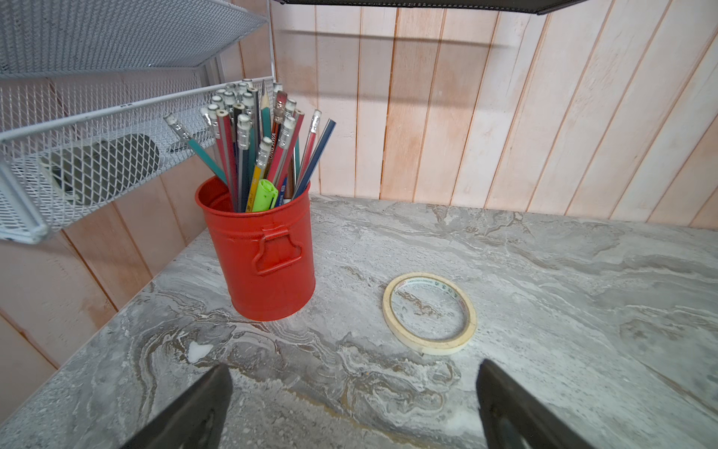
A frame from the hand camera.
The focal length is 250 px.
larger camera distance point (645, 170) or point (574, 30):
Point (645, 170).
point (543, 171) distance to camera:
434 millimetres.
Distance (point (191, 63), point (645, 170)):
704 millimetres.
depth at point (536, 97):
385 millimetres.
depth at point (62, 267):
243 millimetres.
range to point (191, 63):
319 millimetres.
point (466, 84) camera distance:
380 millimetres.
